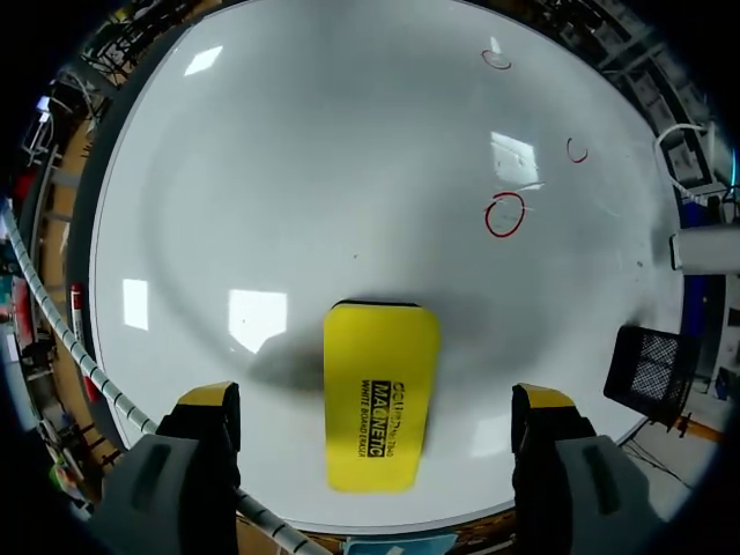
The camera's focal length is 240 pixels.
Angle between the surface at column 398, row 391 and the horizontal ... 1 degree
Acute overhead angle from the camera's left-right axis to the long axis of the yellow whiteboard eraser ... 87 degrees
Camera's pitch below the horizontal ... 88 degrees
